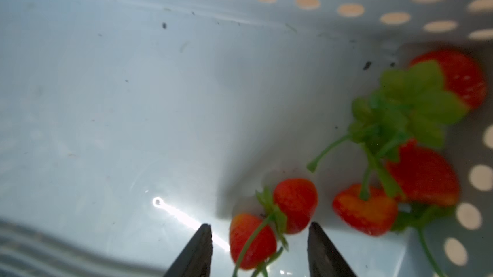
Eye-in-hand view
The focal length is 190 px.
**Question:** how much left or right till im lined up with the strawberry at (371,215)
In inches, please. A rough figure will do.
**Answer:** 2in to the right

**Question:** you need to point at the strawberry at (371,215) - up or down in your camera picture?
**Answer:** up

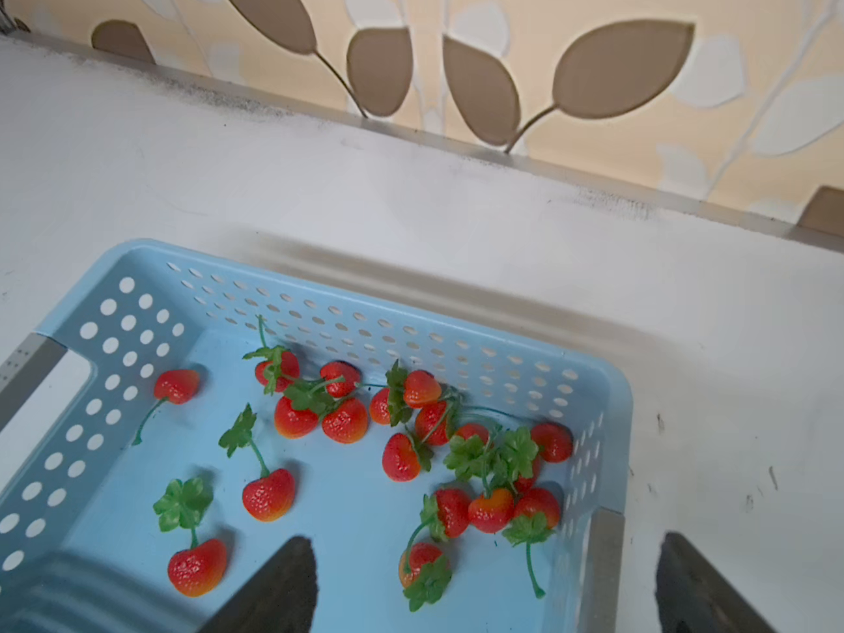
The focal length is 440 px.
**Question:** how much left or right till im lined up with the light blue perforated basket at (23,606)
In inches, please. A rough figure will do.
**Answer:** 10in to the left

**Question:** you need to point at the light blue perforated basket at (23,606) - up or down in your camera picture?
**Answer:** down

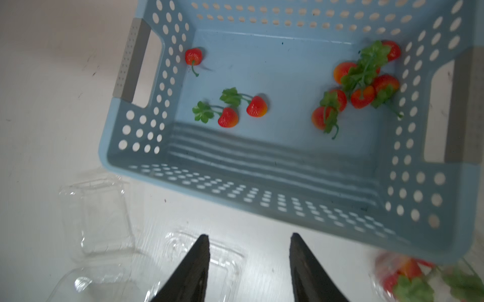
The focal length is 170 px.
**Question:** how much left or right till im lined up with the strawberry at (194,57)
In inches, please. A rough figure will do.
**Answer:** 3in to the left

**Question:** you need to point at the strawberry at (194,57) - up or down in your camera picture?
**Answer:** up

